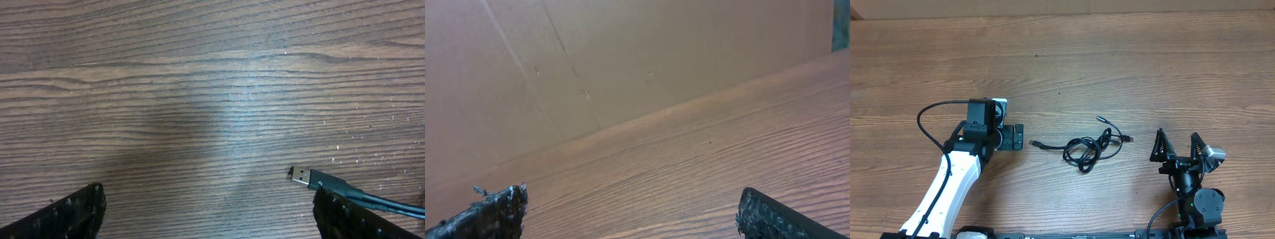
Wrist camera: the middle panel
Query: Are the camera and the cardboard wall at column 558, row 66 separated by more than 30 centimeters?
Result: yes
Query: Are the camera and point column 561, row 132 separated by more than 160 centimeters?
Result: no
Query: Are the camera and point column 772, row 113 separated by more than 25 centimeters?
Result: yes
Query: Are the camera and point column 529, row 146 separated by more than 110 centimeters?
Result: no
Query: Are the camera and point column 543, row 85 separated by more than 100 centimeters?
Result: no
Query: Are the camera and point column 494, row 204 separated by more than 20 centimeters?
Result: no
